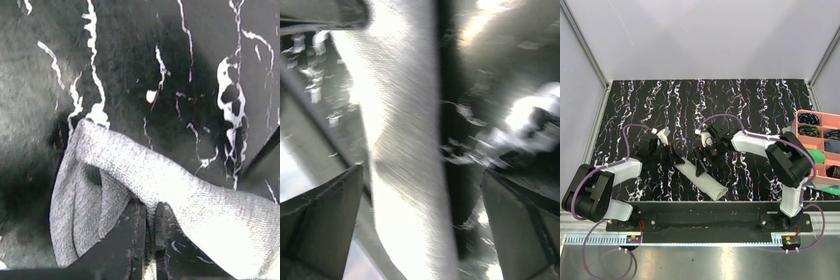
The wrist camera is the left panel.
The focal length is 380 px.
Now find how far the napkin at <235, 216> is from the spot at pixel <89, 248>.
4.6 in.
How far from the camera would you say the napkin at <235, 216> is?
7.5 in.
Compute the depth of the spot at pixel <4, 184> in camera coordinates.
5.6 in.
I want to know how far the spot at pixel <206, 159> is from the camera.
8.5 in.
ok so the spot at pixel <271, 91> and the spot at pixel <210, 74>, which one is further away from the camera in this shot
The spot at pixel <271, 91>.
